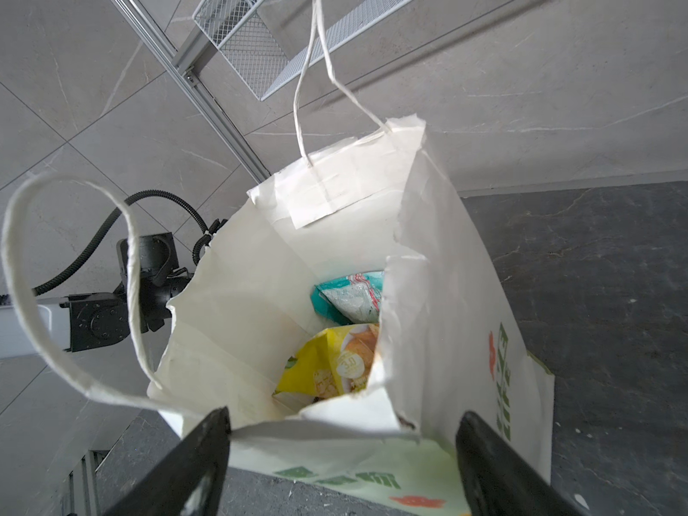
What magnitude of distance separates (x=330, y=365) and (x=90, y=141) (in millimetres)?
702

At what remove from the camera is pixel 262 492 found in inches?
13.99

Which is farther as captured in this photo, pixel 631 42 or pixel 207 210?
pixel 207 210

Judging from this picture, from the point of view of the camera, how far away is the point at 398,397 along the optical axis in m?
0.083

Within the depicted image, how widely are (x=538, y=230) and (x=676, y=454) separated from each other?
9.44 inches

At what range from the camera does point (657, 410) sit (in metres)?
0.226

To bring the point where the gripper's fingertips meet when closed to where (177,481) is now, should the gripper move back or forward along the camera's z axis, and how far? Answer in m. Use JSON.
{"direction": "back", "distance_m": 0.031}

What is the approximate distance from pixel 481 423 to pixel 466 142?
466mm

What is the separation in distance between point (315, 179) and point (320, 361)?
142mm

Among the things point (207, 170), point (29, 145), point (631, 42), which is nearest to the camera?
point (631, 42)

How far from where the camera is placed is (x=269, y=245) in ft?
0.880

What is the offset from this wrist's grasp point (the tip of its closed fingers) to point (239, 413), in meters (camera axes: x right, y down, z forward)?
(-0.074, 0.054, 0.113)

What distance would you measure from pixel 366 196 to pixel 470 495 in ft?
0.617

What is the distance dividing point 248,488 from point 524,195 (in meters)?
0.537

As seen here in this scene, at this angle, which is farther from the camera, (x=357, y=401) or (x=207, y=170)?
(x=207, y=170)

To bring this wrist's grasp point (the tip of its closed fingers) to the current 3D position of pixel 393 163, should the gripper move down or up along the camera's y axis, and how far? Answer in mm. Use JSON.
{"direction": "up", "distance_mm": 114}

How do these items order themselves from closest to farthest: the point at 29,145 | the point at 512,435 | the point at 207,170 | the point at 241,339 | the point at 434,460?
the point at 434,460, the point at 512,435, the point at 241,339, the point at 29,145, the point at 207,170

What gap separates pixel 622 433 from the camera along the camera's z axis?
0.748 feet

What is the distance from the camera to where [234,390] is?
0.218 metres

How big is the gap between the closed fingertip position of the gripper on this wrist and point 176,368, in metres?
0.138

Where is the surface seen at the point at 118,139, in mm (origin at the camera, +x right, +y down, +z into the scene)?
(-492, -242, 628)

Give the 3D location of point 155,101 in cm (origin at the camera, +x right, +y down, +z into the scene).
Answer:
(-43.8, -34.1, 67.1)

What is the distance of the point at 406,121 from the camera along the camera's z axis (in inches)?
7.15

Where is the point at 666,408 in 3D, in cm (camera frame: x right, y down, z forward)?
(25.0, 10.9, 22.4)

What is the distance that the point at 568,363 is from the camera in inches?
10.79

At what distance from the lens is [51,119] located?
1.821 ft

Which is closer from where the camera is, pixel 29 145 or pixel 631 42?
pixel 631 42
